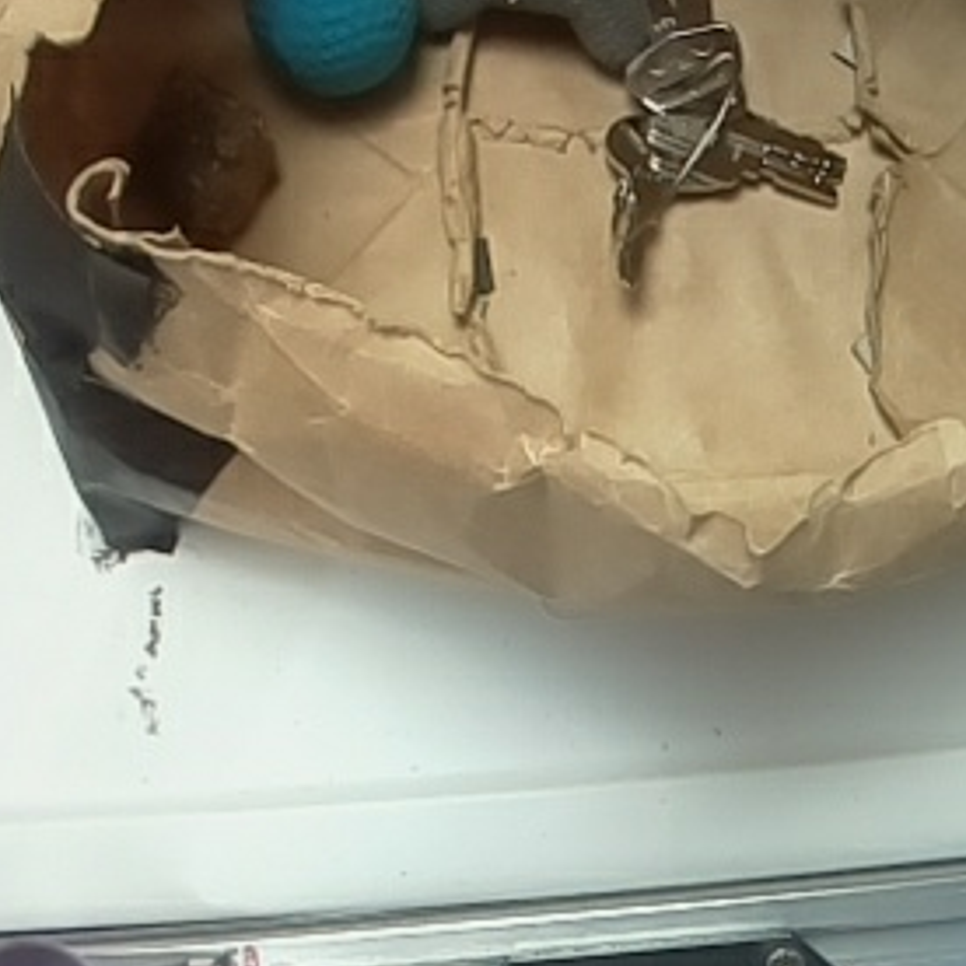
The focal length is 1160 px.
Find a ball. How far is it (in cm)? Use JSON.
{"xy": [330, 8], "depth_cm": 25.5}
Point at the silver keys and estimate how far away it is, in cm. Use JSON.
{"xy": [691, 134], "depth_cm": 28.4}
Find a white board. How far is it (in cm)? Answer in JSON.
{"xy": [610, 747], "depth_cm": 27.9}
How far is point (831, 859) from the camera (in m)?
0.278
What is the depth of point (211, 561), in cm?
28.3
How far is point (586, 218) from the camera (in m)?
0.288
